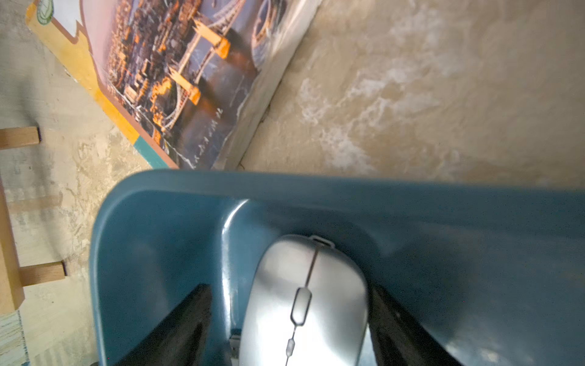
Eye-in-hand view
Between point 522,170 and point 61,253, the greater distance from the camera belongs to point 61,253.
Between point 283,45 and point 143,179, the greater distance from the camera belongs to point 283,45.
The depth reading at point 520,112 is 7.4 cm.
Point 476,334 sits 8.6 cm from the camera.
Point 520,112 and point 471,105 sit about 1.5 cm from each other.
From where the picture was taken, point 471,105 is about 8.0 cm away.
